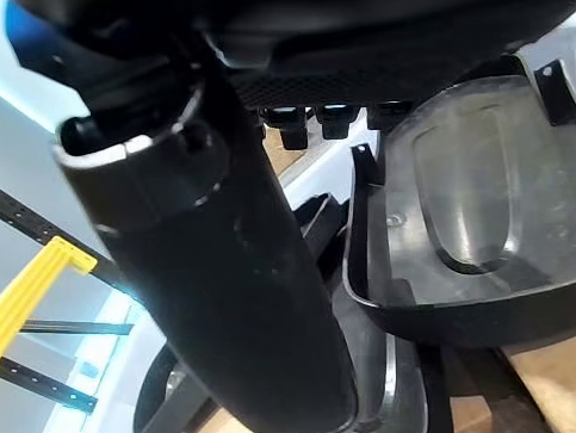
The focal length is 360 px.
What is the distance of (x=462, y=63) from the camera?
0.209ft

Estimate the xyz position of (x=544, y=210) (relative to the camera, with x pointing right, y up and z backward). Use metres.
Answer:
(0.135, 0.003, -0.189)

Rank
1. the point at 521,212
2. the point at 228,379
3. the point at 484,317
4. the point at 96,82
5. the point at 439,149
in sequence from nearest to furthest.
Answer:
the point at 96,82 < the point at 228,379 < the point at 484,317 < the point at 521,212 < the point at 439,149

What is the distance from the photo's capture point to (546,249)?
0.176 meters

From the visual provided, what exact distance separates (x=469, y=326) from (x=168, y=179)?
145mm

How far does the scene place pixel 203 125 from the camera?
60 millimetres

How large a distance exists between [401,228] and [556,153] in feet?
0.311

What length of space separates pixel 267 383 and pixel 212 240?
40mm

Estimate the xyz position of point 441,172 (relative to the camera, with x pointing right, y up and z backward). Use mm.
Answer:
(106, 31, -250)

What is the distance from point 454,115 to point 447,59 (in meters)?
0.237

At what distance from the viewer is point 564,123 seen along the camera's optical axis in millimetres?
209

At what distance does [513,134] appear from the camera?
0.758 ft

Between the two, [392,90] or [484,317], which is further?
[484,317]

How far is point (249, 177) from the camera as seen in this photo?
6.9 cm

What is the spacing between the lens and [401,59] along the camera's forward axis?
0.206 ft

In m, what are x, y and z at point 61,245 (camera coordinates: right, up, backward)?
(-0.465, -0.059, -0.758)

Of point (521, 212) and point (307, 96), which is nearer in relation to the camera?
point (307, 96)

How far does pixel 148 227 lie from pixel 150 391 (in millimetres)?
399

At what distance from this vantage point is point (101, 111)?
0.205ft

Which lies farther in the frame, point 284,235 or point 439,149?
point 439,149

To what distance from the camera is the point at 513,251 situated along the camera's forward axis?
0.187 meters

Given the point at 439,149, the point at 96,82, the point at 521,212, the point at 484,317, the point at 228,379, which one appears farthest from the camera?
the point at 439,149
